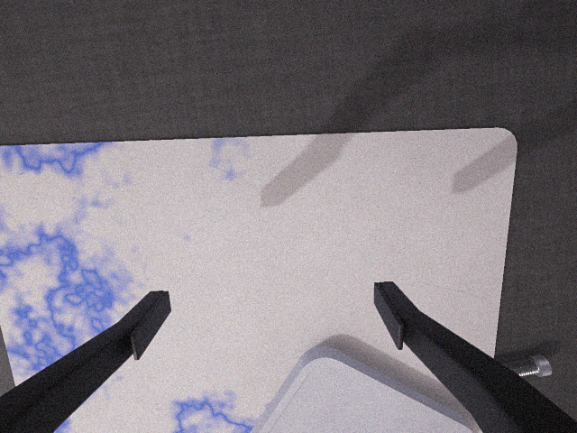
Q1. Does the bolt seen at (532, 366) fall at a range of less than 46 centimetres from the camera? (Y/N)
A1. Y

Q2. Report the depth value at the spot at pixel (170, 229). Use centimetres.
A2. 18.6 centimetres

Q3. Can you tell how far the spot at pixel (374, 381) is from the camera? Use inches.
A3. 7.8 inches

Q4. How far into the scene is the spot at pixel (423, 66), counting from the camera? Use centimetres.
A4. 17.3 centimetres

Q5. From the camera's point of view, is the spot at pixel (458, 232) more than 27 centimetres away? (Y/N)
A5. N

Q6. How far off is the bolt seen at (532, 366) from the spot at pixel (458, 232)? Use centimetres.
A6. 10.2 centimetres

